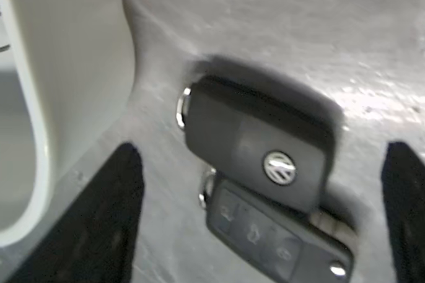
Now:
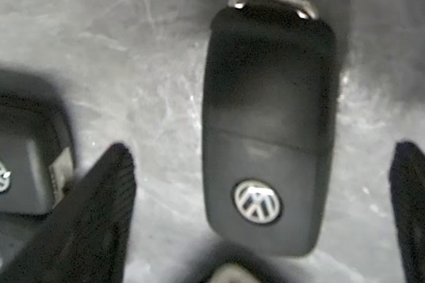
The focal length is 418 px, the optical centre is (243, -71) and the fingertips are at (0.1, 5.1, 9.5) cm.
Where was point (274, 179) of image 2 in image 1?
out of view
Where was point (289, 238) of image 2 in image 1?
out of view
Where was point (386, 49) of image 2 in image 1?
out of view
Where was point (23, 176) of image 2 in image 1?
[306, 179]
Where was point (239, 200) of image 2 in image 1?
out of view
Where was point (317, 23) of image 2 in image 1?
out of view
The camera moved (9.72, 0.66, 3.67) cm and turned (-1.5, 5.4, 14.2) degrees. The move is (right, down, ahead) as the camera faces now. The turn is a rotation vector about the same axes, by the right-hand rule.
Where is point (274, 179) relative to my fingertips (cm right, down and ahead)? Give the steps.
Same point in image 1: out of view, so can't triangulate
Estimated depth ≈ 10.4 cm
Right of the camera ≈ 0.8 cm
Down from the camera ≈ 5.8 cm
Offset = (right, down, depth) - fingertips = (0.8, 5.8, 10.4) - (0.1, 5.1, 9.5) = (0.7, 0.7, 0.9) cm
Would closing now pinch that exact spot? maybe
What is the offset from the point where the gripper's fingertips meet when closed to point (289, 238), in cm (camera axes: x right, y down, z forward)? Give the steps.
Same point in image 1: out of view, so can't triangulate
Estimated depth ≈ 10.8 cm
Right of the camera ≈ 1.2 cm
Down from the camera ≈ 7.5 cm
Offset = (right, down, depth) - fingertips = (1.2, 7.5, 10.8) - (0.1, 5.1, 9.5) = (1.1, 2.4, 1.3) cm
Would closing now pinch that exact spot? no
